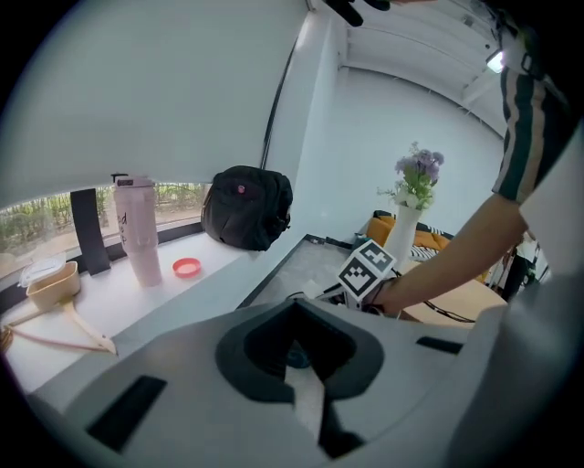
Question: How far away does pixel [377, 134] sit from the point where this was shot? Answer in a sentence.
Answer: By my estimate, pixel [377, 134] is 137.6cm from the camera.

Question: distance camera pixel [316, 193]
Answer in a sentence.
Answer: Pixel [316, 193] appears at a camera distance of 167.3cm.

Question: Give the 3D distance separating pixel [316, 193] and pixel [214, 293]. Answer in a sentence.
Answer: The distance from pixel [316, 193] to pixel [214, 293] is 155.5cm.

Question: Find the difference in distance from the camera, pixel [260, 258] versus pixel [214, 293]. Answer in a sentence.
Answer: The range offset of pixel [260, 258] beyond pixel [214, 293] is 29.6cm.

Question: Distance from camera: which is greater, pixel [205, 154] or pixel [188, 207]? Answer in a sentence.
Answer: Ranking pixel [205, 154] and pixel [188, 207] by depth, the farther comes out as pixel [188, 207].

